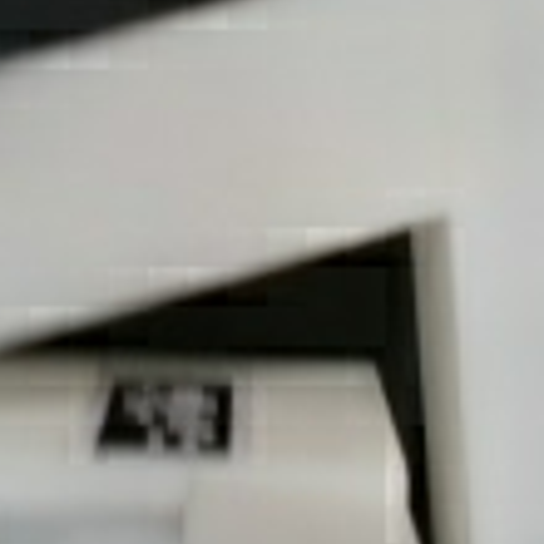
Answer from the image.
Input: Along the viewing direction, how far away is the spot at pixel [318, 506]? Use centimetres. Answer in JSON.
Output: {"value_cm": 11}
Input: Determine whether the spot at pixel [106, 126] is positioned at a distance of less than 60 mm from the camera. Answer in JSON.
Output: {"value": false}
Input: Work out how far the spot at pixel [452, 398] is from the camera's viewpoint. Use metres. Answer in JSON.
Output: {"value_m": 0.11}
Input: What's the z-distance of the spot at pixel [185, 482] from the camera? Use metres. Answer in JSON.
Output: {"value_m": 0.11}
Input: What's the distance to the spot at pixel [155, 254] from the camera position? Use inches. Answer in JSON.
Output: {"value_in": 4}
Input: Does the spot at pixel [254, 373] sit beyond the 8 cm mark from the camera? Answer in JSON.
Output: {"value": true}
